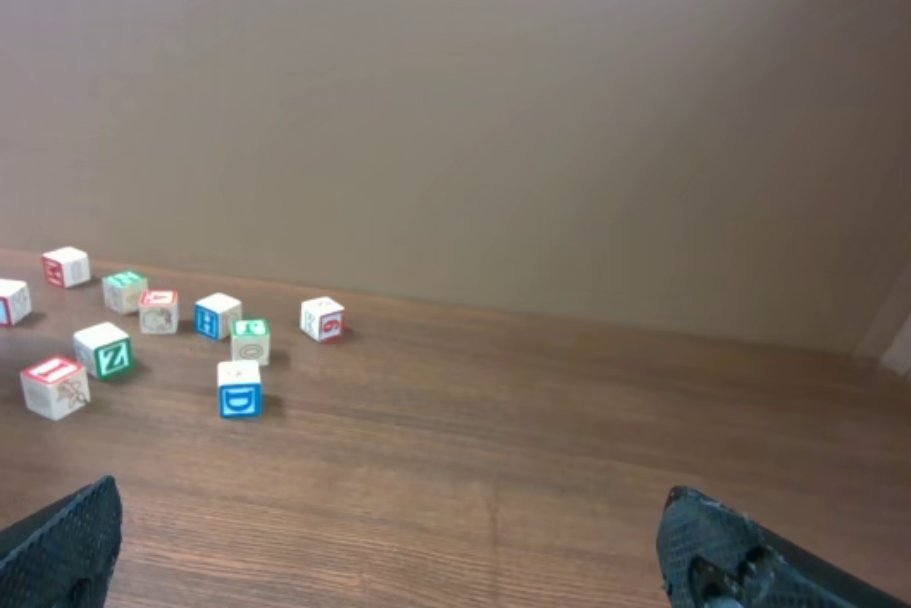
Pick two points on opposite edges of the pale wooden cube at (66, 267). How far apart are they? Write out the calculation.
True size ≈ 4.2 cm
Endpoints: (44, 272), (87, 263)
Apparent size = √((87 - 44)² + (272 - 263)²) = 44 px
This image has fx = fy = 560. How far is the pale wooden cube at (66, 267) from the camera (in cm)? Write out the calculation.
Depth = focal length × true size / apparent size = 560 × 4.2 / 44 = 53.5 cm
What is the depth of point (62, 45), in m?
0.538
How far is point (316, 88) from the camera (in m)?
0.543
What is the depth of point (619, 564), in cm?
31.6
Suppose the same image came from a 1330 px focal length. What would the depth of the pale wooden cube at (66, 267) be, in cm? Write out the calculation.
Depth = focal length × true size / apparent size = 1330 × 4.2 / 44 = 127.0 cm
